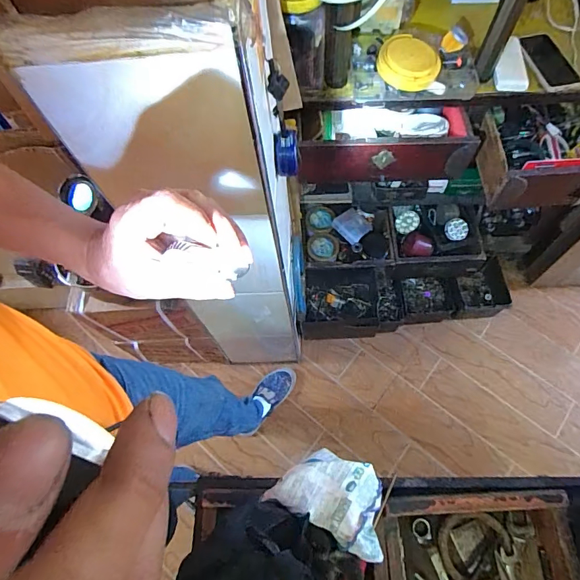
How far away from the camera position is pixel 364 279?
1355mm

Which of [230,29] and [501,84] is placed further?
[501,84]

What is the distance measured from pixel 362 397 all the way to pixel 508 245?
764mm

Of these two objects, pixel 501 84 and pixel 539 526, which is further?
pixel 501 84

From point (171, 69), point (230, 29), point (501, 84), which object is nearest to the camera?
point (230, 29)

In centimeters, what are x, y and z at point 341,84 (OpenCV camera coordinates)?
(10.9, -42.9, 83.4)

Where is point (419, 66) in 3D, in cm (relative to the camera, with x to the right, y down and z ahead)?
(25.3, -43.5, 77.1)

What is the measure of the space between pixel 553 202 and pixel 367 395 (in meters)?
0.813

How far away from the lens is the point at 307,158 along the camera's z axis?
34.70 inches

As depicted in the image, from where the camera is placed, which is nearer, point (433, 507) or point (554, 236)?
point (433, 507)

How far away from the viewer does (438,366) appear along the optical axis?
1.431 m

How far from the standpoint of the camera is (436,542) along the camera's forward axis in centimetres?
54.4

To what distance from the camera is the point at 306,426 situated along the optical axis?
4.552 ft

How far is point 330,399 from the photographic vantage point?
1.401m

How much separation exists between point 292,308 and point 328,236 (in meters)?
0.388

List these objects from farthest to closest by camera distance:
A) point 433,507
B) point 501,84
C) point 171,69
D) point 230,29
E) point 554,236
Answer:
point 554,236 → point 501,84 → point 433,507 → point 171,69 → point 230,29

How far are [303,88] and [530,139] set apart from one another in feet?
1.718

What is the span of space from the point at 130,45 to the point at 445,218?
119.7 centimetres

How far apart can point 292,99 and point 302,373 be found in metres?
0.951

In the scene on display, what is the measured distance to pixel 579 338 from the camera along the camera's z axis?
1431mm

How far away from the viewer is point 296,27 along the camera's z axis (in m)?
0.706

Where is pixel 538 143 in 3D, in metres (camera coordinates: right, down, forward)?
(0.553, -0.326, 0.873)

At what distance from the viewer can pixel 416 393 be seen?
4.622ft
